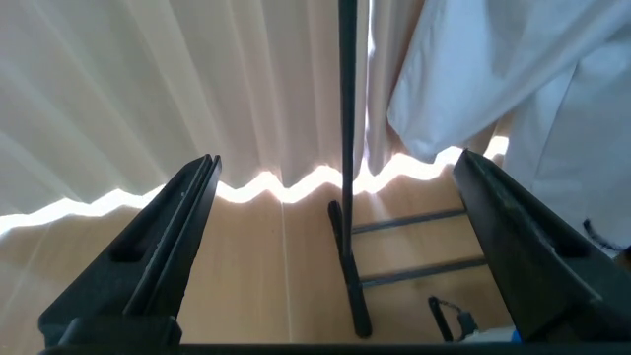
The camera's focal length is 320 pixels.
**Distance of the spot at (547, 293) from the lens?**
~3.9 inches

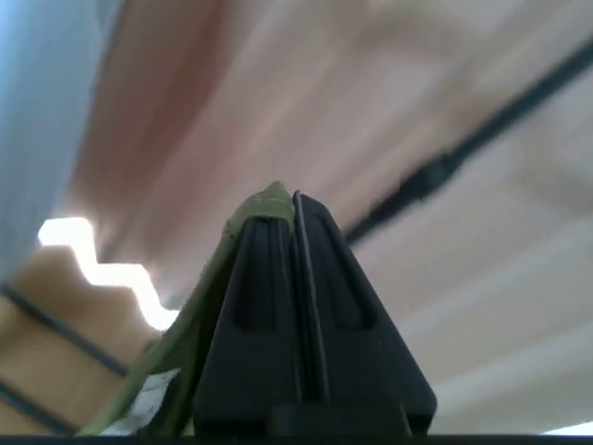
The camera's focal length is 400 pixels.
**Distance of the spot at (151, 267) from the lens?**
~39.4 inches

